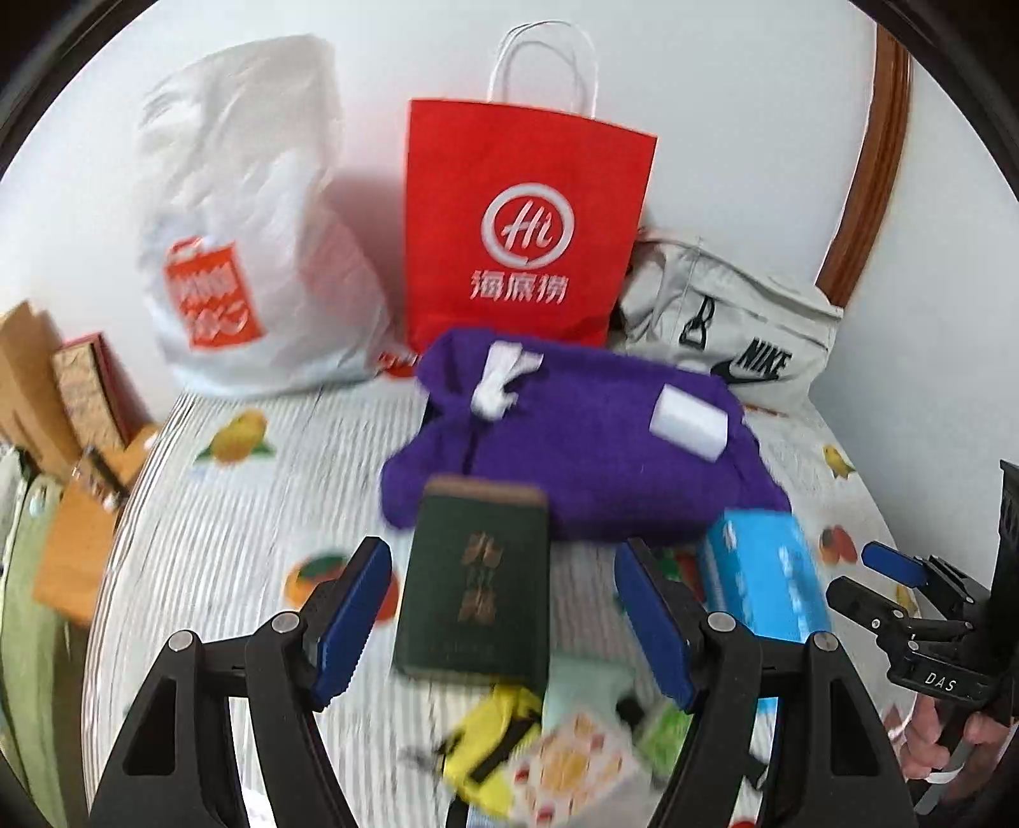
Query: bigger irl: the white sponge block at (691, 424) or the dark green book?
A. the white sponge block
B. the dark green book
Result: B. the dark green book
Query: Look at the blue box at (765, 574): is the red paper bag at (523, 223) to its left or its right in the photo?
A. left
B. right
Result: A. left
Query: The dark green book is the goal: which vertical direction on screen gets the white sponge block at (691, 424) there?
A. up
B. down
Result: B. down
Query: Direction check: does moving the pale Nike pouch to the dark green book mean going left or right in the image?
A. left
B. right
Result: A. left
